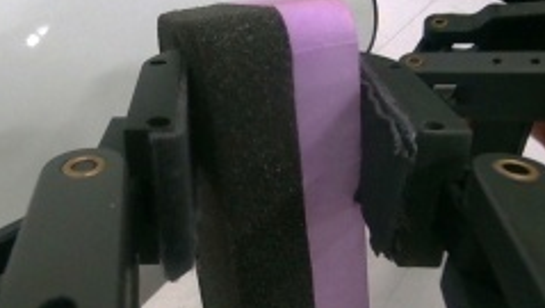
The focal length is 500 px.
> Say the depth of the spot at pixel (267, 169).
97 millimeters.
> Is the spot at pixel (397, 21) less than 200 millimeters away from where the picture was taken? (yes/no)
No.
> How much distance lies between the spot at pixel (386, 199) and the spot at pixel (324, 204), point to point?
15 millimeters.
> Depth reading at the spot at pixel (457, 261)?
81 millimeters.
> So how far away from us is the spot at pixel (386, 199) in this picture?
92 millimeters.
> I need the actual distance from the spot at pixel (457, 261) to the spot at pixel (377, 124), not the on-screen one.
28 millimeters.
